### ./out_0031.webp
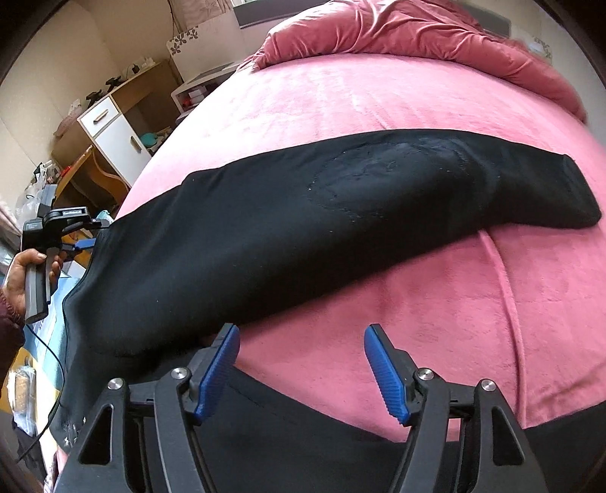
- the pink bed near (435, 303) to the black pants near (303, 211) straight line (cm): 11.2
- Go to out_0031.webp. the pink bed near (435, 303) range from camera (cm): 14.2
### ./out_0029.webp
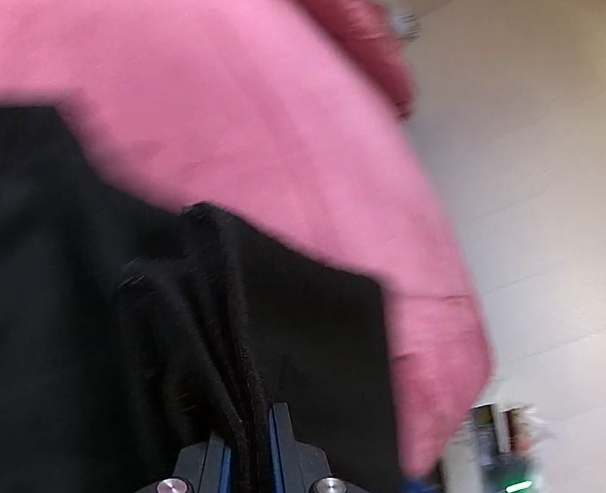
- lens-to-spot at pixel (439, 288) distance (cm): 80.8
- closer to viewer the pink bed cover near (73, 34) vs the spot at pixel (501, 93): pink bed cover near (73, 34)
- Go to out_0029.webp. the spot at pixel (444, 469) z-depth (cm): 151.9
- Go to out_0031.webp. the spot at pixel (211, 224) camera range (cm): 18.3
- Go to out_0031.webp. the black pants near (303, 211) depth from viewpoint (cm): 15.2
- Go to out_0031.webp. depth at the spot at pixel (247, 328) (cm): 16.4
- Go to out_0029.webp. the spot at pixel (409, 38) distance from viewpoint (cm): 225.7
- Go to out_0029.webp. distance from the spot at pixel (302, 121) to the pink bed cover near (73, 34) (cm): 33.9
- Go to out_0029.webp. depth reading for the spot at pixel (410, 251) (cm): 71.6
